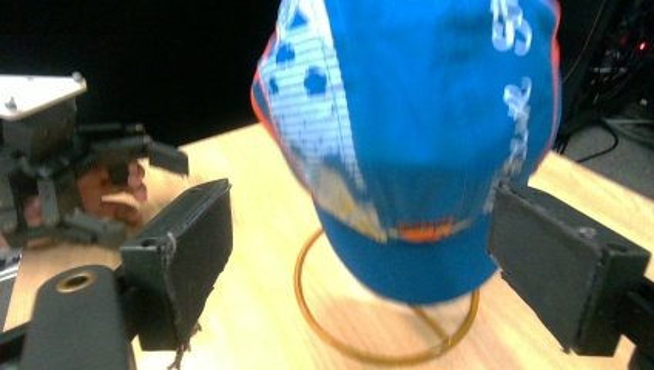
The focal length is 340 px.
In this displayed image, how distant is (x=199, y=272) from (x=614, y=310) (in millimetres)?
86

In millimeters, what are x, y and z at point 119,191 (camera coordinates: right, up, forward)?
(-212, -8, 343)

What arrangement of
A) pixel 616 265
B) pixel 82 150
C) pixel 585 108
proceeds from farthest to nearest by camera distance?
pixel 585 108 > pixel 82 150 > pixel 616 265

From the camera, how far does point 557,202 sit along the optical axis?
0.080 meters

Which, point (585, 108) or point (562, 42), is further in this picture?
point (585, 108)

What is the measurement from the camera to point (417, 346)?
250mm

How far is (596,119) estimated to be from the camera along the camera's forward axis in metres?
1.542

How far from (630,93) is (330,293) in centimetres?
194.2

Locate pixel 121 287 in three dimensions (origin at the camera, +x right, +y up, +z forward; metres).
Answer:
(-0.040, -0.020, 0.065)

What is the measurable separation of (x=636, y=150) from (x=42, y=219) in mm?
1944

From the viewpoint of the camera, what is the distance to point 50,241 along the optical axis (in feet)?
1.155

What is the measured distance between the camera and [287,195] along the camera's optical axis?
0.394 meters

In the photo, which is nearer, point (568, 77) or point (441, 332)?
point (441, 332)

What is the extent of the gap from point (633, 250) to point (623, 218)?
1.221ft

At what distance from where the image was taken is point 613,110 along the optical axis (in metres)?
1.570

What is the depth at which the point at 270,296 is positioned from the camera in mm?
290

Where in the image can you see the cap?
[432, 139]

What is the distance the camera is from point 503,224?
0.295 ft
